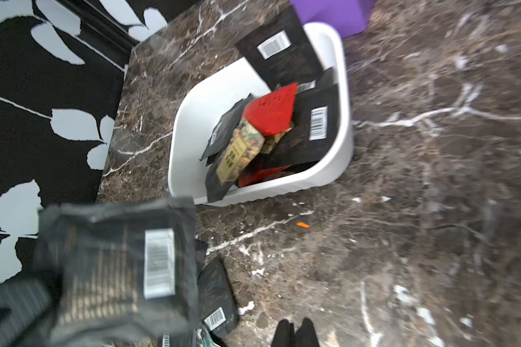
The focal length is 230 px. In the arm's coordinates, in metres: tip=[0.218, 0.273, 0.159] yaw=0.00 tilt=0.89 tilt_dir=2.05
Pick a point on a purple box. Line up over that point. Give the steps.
Purple box: pixel (337, 3)
Spot straight below the gripper: (371, 296)
Offset right in the image: about -0.001 m
Offset up in the image: about 0.295 m
Image right, in the arm's axes = (cos(yaw), sin(yaw)) = (cos(0.00), sin(0.00)) = (1.000, 0.000)
Image up, in the arm's axes = (-sin(yaw), cos(yaw)) = (0.000, 1.000)
Move = offset right * image right + offset up * image up = -0.001 * (1.000, 0.000) + 0.295 * (0.000, 1.000) = (-0.001, 0.295) m
Target = tip + move = (0.218, 0.273) + (-0.001, 0.295) = (0.217, 0.568) m
Length of the move = sqrt((-0.001)^2 + 0.295^2) = 0.295 m
Lined up already (within 0.02 m)? 0.295 >= 0.02, so no
